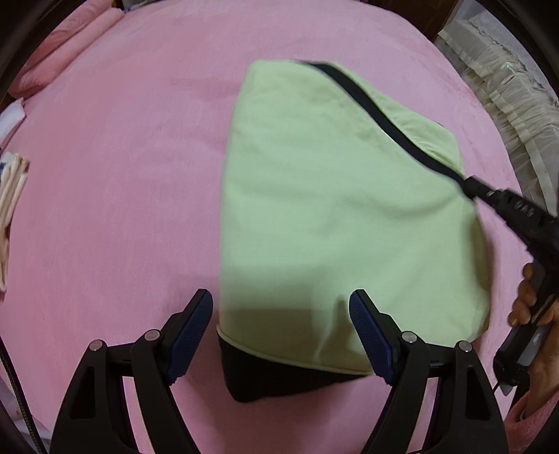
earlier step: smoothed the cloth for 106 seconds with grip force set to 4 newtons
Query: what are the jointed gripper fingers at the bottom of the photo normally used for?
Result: they're used for grasping and moving objects.
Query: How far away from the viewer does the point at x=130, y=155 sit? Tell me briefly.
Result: 20 cm.
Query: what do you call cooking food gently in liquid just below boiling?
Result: simmering
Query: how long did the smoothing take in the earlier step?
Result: 106 seconds
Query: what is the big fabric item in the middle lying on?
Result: it's lying on a soft pink surface.
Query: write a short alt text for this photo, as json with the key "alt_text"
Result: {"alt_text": "a pale green fabric item with black trim lying on a soft pink surface, with black robot grippers around it"}
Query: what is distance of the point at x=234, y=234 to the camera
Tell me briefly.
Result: Roughly 17 cm from the viewpoint.
